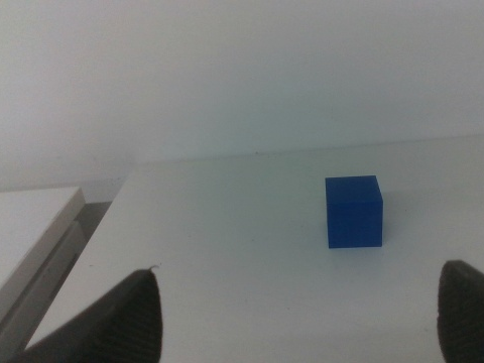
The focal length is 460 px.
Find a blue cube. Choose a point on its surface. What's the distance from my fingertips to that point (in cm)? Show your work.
Where the fingertips would meet: at (303, 293), depth ≈ 11.9 cm
Blue cube: at (354, 213), depth ≈ 40.6 cm
Ahead = object depth − fingertip depth = 40.6 − 11.9 = 28.7 cm
Right of the fingertips ≈ 5.4 cm
Down from the fingertips ≈ -0.3 cm
Straight-line distance = √(ahead² + right² + down²) = √(28.7² + 5.4² + (-0.3)²) = 29.2 cm
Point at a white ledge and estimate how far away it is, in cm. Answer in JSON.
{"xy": [12, 253], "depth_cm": 47.4}
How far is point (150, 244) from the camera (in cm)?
46.6
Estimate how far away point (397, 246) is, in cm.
42.6
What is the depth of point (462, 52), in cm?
58.0
